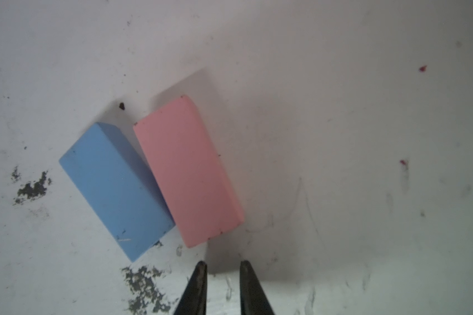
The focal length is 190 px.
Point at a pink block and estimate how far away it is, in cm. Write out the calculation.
Pixel: (171, 133)
Opposite edges: (158, 184), (218, 157)
Apparent size = sqrt((218 - 158)**2 + (184 - 157)**2) = 66 px
Physical size ~ 3.1 cm
Distance from the camera = focal length * physical size / apparent size = 190 * 3.1 / 66 = 8.9 cm
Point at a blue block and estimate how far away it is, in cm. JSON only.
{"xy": [112, 177], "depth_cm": 9.0}
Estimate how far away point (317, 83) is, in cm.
8.9
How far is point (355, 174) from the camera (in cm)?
8.9
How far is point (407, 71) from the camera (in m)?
0.08
